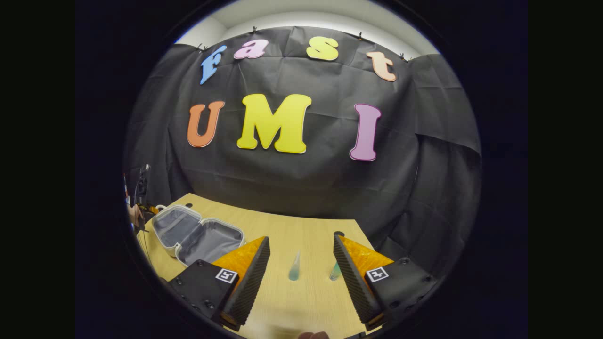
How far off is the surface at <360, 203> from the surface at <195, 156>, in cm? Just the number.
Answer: 101.4
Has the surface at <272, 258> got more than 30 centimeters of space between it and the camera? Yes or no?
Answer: Yes.
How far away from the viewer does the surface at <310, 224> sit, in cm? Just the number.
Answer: 77.5
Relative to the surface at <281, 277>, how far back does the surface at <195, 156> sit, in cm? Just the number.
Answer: 34.0
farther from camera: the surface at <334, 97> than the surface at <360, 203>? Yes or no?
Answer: No.
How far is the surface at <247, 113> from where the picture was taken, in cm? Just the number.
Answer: 68.3
